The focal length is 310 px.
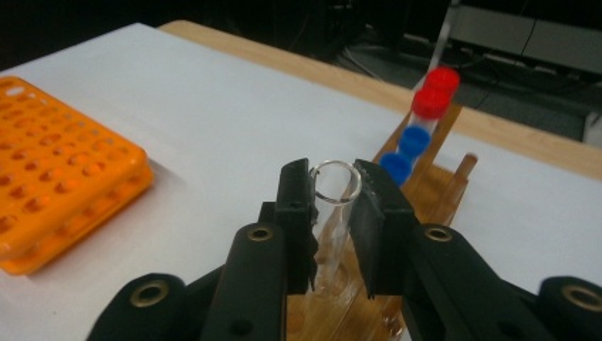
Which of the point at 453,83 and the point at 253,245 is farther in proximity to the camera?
the point at 453,83

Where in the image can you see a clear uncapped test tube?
(332, 213)

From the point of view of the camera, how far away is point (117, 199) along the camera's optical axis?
10.49 inches

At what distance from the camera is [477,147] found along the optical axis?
35.6cm

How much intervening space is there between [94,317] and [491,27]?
1748mm

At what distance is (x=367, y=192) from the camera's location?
85 mm

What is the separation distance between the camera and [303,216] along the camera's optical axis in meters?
0.076

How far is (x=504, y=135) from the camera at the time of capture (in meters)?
0.403

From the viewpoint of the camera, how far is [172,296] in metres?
0.056

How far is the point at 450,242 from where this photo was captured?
0.067 metres

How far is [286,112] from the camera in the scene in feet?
1.296

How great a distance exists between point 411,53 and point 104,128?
6.581 ft

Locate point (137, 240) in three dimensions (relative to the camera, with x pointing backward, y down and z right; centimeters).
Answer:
(-26.2, 6.0, -13.9)

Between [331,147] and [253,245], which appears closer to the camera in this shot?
[253,245]

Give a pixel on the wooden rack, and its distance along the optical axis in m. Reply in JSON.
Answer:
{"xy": [426, 206], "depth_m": 0.274}

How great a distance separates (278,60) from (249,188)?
31.4 centimetres

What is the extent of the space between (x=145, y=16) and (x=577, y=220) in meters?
1.477

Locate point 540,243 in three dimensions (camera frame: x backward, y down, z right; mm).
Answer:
(-266, 64, 208)

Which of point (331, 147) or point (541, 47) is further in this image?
point (541, 47)
